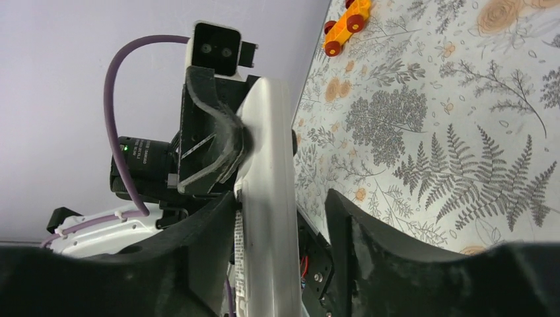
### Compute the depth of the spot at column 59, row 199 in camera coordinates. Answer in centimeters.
~64.9 centimeters

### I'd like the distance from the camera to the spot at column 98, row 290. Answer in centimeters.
~4.7 centimeters

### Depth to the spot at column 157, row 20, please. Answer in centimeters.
~58.2 centimeters

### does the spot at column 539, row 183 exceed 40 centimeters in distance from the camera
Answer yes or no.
No

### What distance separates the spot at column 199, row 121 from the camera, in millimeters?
~210 millimeters

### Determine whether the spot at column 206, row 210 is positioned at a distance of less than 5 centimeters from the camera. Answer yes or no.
No

